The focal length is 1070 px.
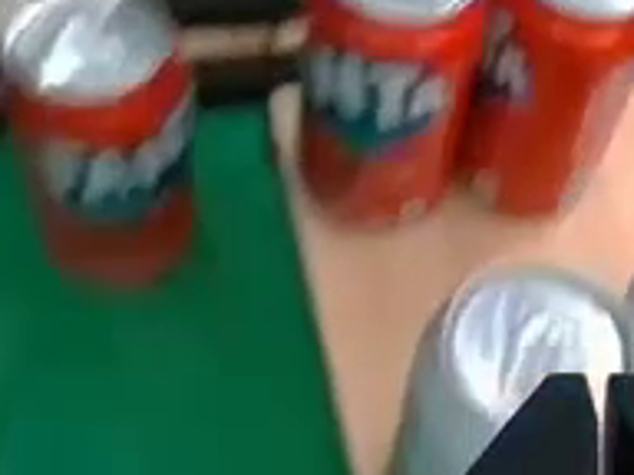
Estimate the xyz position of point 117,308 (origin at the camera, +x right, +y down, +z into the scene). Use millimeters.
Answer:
(-81, 30, 474)

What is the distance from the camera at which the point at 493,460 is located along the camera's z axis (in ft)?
0.270

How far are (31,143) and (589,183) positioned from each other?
0.230m

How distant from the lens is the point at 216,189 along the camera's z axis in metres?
0.511

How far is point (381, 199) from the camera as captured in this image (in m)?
0.426

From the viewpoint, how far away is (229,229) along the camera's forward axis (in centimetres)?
49.9

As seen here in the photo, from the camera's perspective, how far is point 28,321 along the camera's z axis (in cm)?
46.9

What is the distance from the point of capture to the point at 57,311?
0.473 m

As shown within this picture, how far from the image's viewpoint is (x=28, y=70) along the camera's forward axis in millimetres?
390

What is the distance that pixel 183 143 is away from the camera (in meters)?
0.425

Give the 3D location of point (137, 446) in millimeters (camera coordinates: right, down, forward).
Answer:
(-68, 83, 440)

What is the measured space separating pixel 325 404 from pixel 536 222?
0.118 m

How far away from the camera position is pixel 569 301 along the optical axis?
0.293 m

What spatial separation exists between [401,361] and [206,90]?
0.185m

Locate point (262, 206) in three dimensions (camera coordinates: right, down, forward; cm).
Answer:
(-2.2, -1.4, 50.7)

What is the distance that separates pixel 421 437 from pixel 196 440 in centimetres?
16.4
